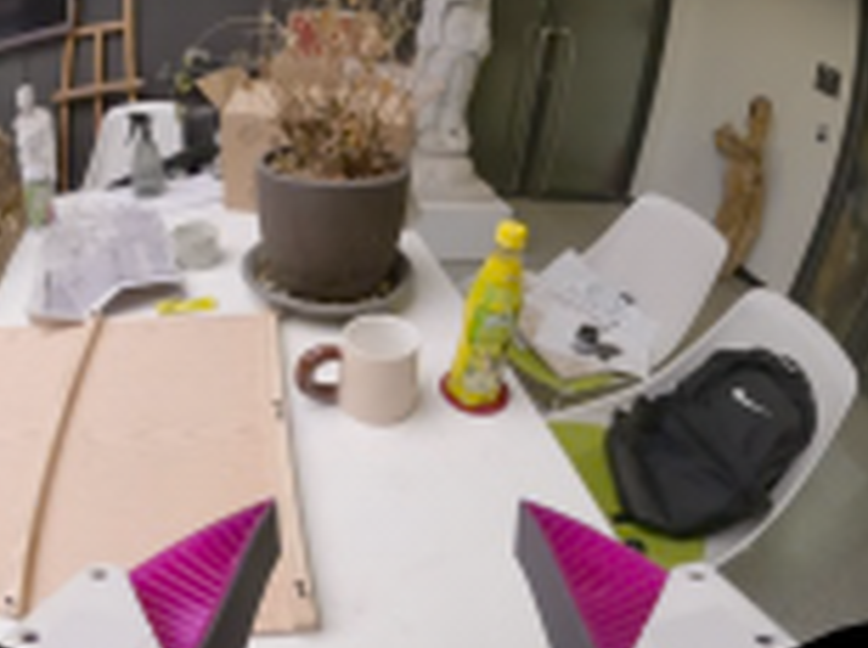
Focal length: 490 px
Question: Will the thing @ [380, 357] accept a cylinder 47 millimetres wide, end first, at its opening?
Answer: Yes.

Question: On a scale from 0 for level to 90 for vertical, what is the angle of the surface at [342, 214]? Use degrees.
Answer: ~89°.

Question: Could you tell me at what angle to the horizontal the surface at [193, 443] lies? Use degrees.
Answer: ~1°.

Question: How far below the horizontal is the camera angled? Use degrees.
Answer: ~35°.

